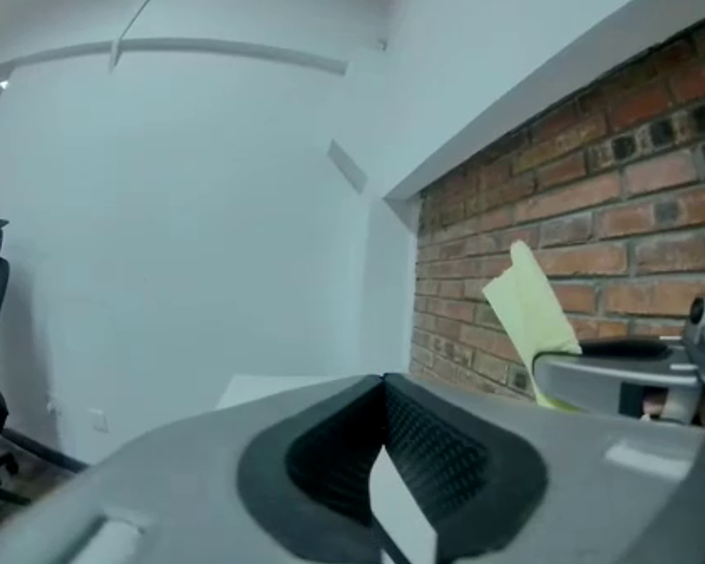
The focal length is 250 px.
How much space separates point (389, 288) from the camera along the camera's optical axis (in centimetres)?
93.5

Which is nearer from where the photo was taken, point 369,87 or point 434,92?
point 434,92

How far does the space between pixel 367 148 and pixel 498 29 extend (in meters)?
0.668

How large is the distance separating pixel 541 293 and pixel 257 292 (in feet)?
3.085

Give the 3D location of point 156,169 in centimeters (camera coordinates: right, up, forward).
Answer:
(-83.7, 44.3, 87.5)

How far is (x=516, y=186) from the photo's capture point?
471 millimetres

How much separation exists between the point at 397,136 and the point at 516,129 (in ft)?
1.472

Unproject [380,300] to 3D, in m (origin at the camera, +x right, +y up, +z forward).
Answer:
(0.104, -0.069, 0.928)

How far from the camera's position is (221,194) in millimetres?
934

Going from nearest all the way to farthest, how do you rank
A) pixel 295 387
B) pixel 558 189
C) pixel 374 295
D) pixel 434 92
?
pixel 558 189 < pixel 434 92 < pixel 295 387 < pixel 374 295

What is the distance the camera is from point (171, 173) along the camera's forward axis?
2.919 feet

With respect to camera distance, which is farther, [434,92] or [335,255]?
[335,255]

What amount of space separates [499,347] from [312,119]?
3.796 feet

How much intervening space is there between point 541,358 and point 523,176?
490 mm

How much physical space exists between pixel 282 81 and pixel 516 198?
1.180 meters

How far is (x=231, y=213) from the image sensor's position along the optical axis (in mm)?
940

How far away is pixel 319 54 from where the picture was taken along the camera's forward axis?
977mm

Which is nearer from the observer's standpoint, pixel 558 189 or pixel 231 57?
pixel 558 189

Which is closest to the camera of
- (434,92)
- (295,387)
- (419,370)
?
(434,92)

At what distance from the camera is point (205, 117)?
915mm

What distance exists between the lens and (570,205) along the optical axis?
34.2 centimetres

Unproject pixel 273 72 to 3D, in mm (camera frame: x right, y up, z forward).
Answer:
(-416, 1002, 979)

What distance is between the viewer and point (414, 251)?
95.7 cm
